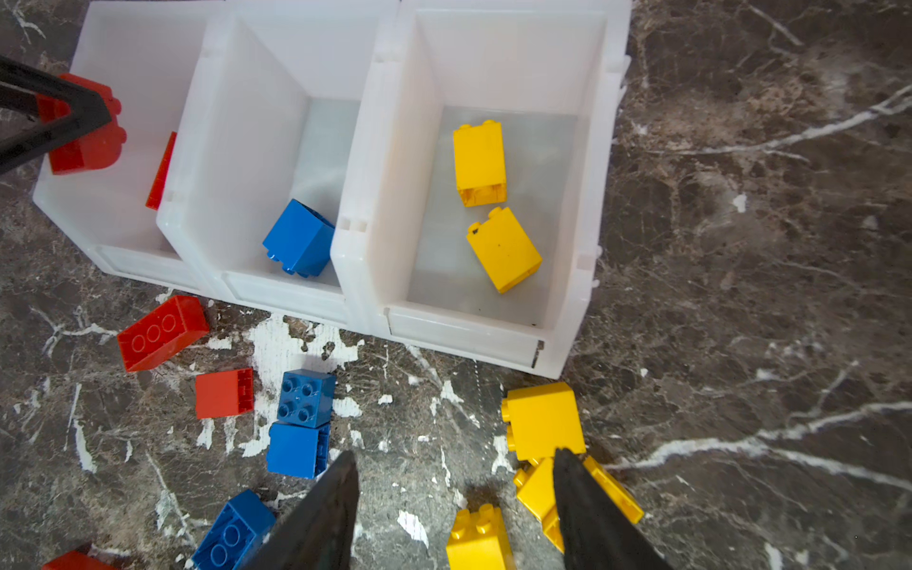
Question: What is the current distance between the fingertips and the yellow lego at (505, 250)?
Answer: roughly 13 cm

Question: What is the lateral distance, with direction, from the gripper tips to the square blue lego at (299, 240)?
Answer: left: 11 cm

Question: Along the approach axis only, how far from the fingertips to the square blue lego at (299, 240)?
Answer: roughly 15 cm

